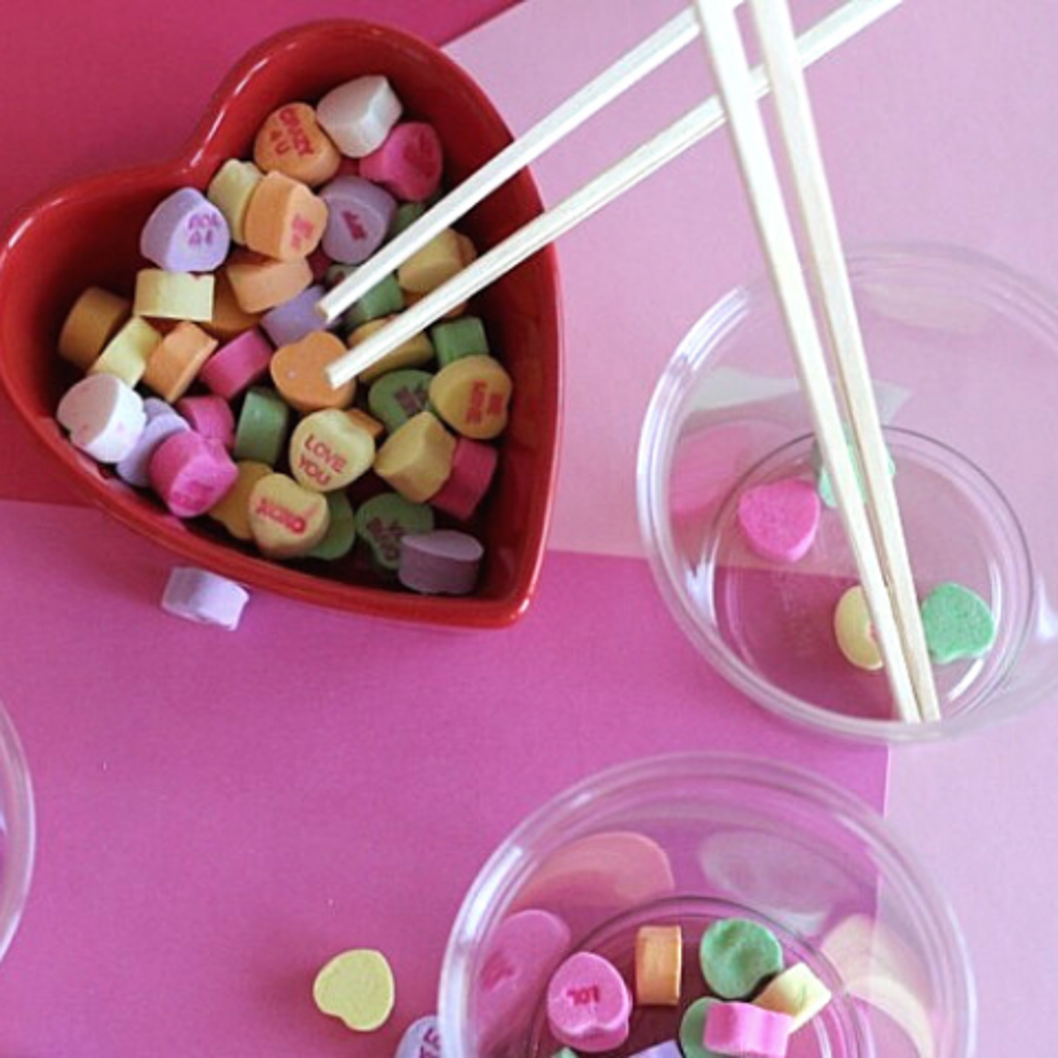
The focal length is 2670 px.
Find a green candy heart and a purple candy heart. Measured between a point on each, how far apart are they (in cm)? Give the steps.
Green candy heart: at (957, 624), depth: about 49.3 cm
Purple candy heart: at (186, 234), depth: about 48.8 cm
Difference in the image plane: about 15.9 cm
Depth difference = 49.3 - 48.8 = 0.5 cm
Total distance = sqrt(difference in the image plane^2 + depth difference^2) = sqrt(15.9^2 + 0.5^2) = 15.9 cm
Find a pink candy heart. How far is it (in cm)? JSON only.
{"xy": [589, 1003], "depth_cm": 47.4}
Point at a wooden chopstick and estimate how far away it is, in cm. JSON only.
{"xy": [514, 157], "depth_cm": 44.1}
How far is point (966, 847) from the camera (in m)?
0.489
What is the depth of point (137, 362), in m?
0.491
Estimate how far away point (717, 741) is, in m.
0.495
